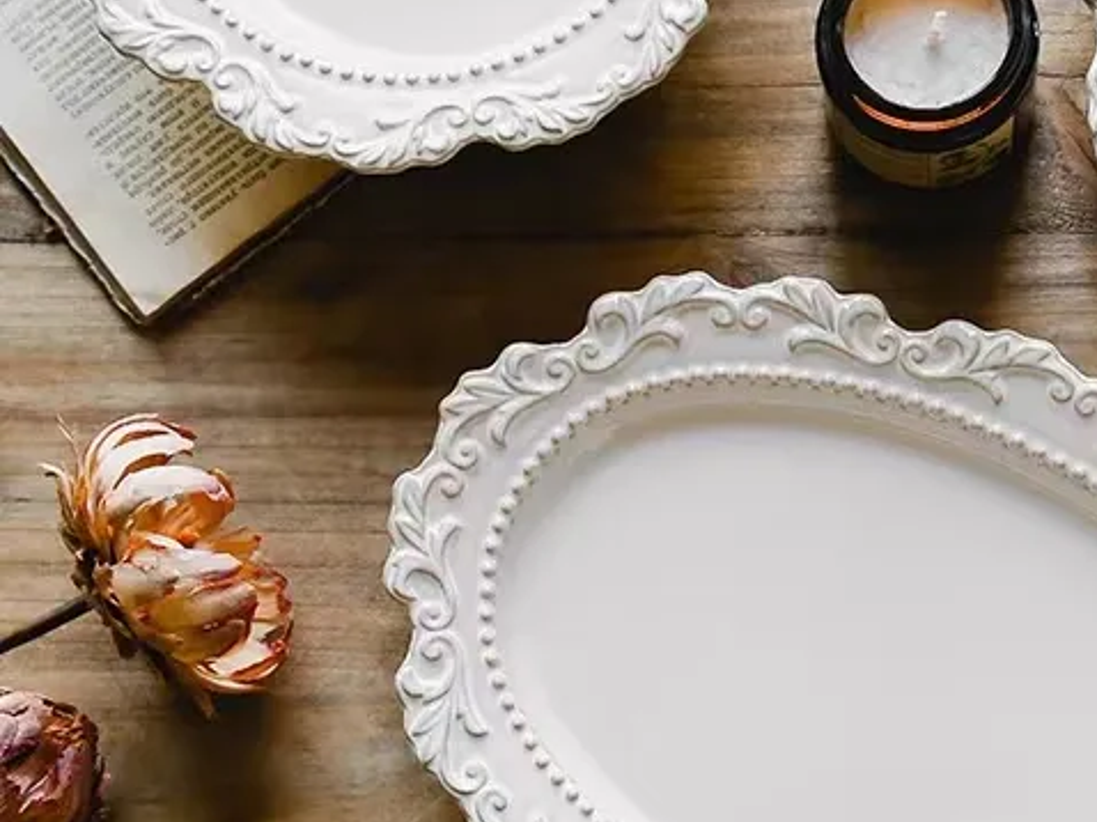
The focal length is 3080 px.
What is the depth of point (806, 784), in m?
0.817
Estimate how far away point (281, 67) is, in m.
0.813
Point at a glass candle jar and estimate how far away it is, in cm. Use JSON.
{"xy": [928, 58], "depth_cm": 81.3}
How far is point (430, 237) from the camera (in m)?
0.855
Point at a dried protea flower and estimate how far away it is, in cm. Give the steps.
Pixel: (170, 561)
Edges: (95, 437), (255, 692)
Size in the image = √((255 − 95)² + (692 − 437)²) = 301 px
Real size ≈ 7.6 cm
Distance = focal length × real size ÷ size in the image = 3080 × 7.6 ÷ 301 = 77.8 cm
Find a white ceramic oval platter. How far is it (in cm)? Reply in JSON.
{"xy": [921, 708], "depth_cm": 81.9}
